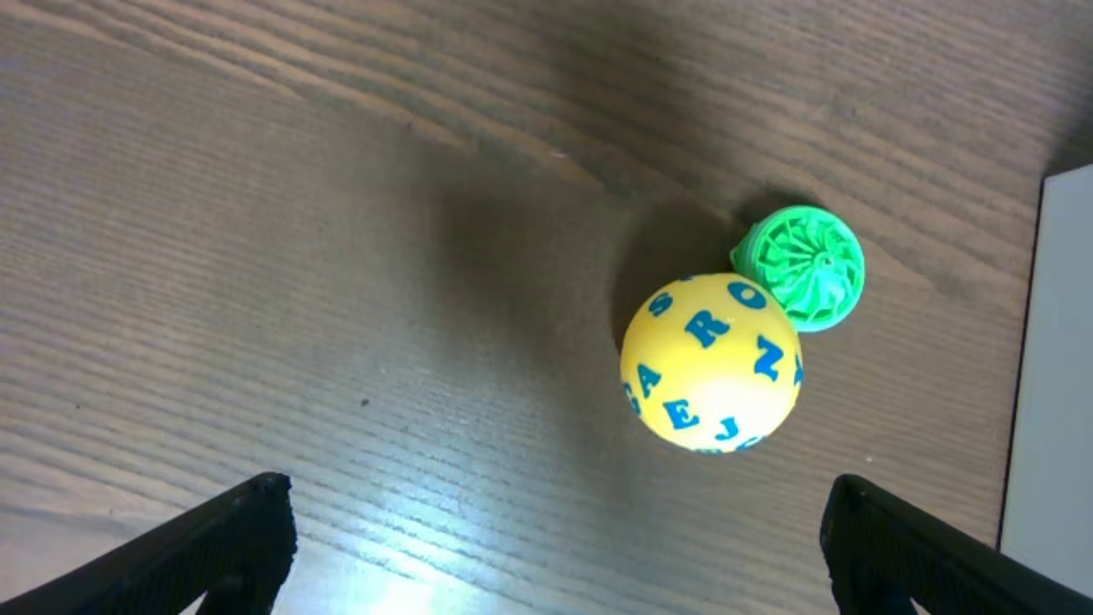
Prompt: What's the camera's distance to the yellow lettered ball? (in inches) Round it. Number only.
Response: 7

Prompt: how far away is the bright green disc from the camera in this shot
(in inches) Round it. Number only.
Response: 9

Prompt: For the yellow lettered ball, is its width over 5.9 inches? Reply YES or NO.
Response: NO

